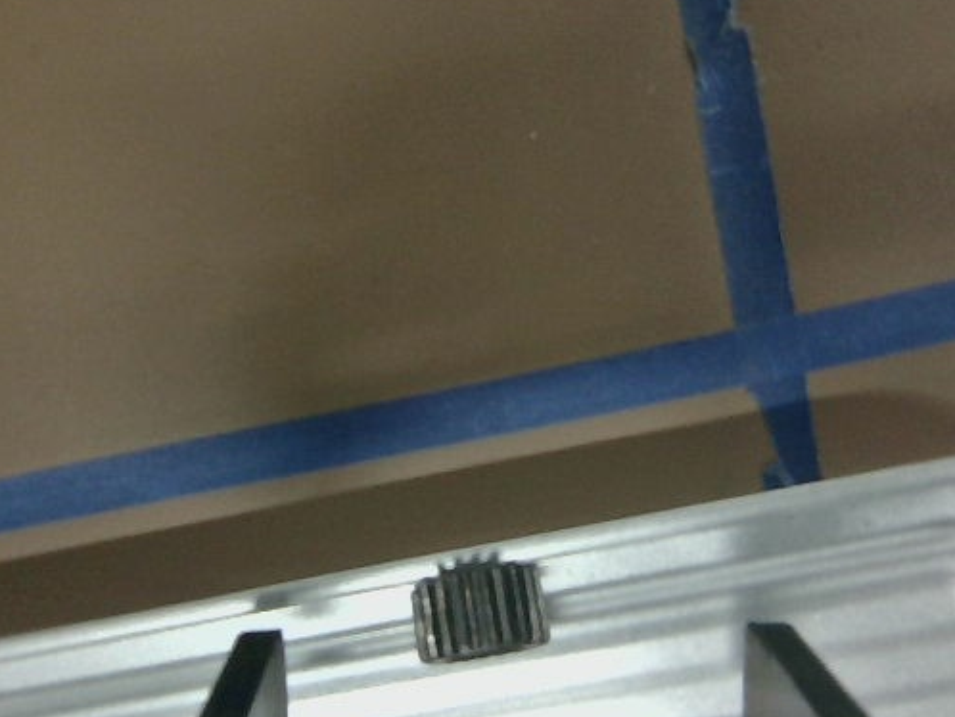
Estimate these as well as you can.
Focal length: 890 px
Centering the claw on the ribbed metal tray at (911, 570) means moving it 6.8 cm right and 1.9 cm up.
